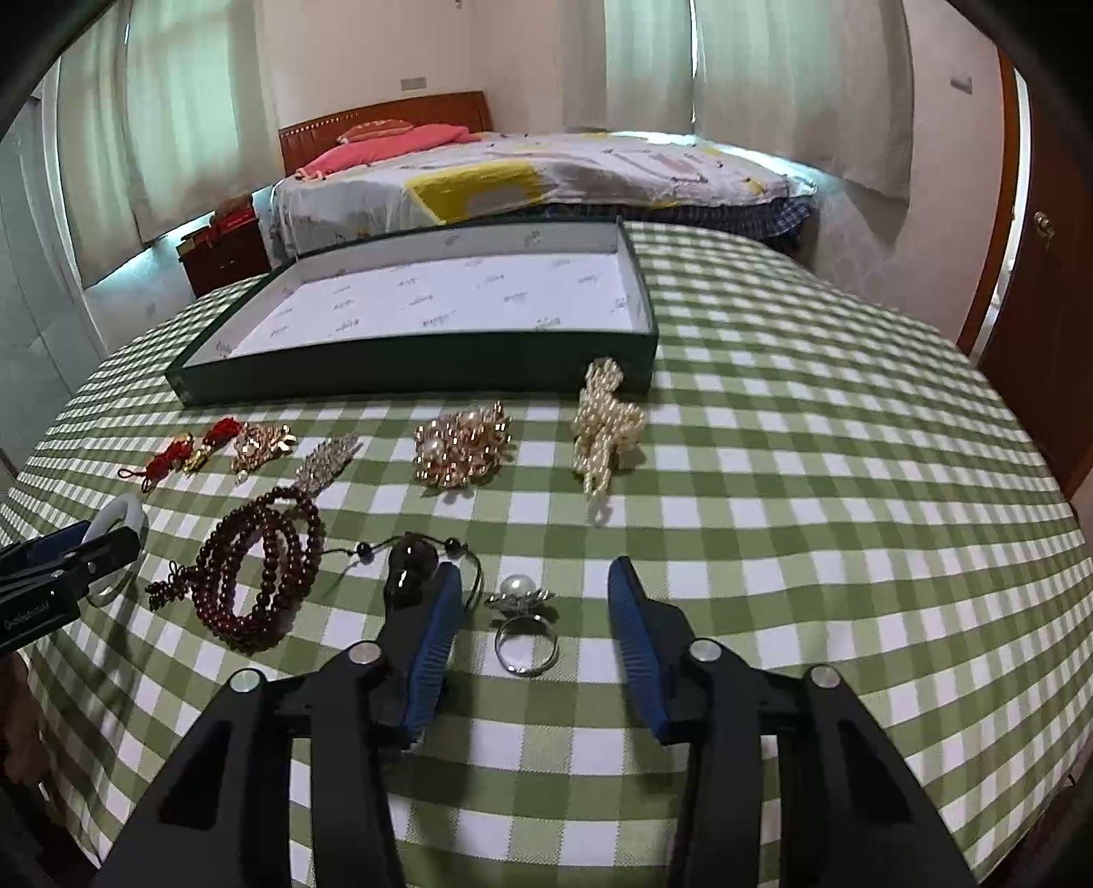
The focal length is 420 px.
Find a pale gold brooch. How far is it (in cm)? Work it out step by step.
Pixel: (461, 448)
Endpoints: (415, 461), (509, 435)
Size in the image = √((509 - 415)² + (461 - 435)²) = 98 px
Real size ≈ 4.1 cm
Depth = focal length · real size / size in the image = 420 · 4.1 / 98 = 17.6 cm
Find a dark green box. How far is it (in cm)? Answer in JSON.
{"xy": [503, 362], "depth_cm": 19.4}
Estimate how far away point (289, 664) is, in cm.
11.6
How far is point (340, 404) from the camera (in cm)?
21.4
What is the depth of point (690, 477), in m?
0.164
